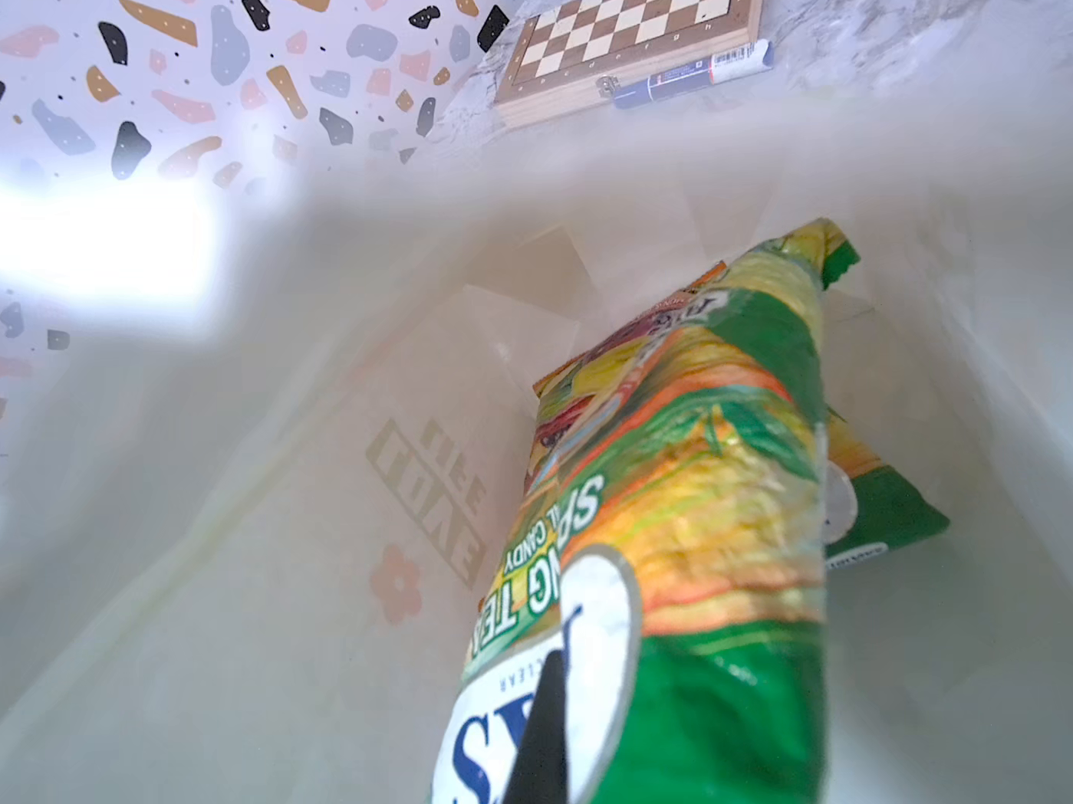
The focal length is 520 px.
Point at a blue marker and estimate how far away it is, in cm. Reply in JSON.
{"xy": [751, 57], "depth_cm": 38.1}
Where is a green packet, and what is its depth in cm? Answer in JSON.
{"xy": [884, 517], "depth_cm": 17.0}
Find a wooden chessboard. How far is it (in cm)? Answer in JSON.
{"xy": [679, 13], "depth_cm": 42.3}
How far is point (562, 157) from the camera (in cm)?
46.4
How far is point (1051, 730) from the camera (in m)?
0.180
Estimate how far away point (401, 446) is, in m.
0.217
